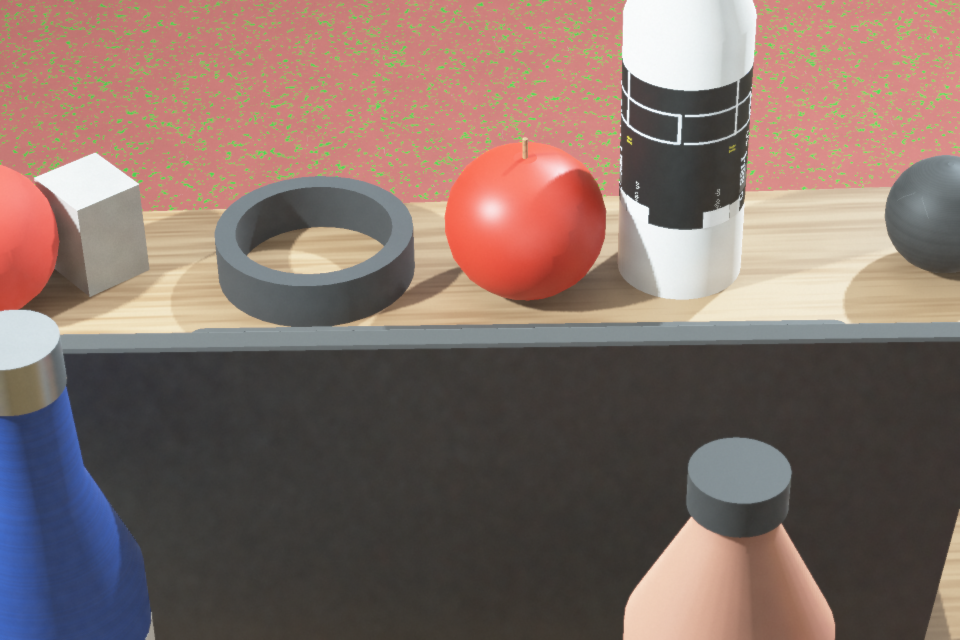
Distance (the laptop at 507,468, the spot at 526,363): 0.06 m
estimated depth of the laptop at 507,468: 0.77 m
the spot at 833,522 depth (from camera): 0.80 m
Euclidean the spot at 173,279–the ball at 927,214: 0.36 m
the spot at 508,630 to the block at 96,223 straight line: 0.33 m
